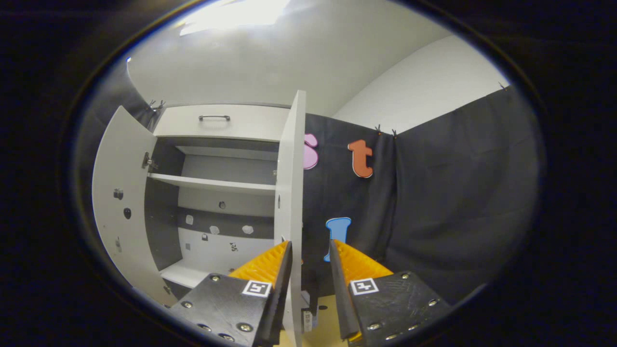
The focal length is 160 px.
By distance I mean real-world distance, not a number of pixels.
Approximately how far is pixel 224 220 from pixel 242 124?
1.544 ft

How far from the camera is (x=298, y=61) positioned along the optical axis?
5.440ft

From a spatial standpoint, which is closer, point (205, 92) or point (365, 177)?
point (365, 177)

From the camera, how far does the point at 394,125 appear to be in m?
1.488

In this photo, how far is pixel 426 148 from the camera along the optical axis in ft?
2.567

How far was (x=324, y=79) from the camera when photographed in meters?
2.097

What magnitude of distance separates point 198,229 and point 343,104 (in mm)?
3264

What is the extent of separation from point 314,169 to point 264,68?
82.72 inches

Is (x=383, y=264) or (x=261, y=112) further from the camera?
(x=383, y=264)

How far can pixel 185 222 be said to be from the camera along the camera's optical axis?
0.530 m

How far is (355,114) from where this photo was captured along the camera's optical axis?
7.665 feet

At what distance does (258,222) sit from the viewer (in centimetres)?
64.6

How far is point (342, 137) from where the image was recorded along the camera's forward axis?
3.136 feet

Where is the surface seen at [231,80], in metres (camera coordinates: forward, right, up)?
(1.801, -1.243, 1.748)

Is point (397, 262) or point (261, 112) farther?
point (397, 262)

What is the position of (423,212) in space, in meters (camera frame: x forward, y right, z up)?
(0.691, 0.659, -0.231)

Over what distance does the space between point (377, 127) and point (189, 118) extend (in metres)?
1.280

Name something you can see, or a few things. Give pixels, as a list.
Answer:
- cabinet [221, 193]
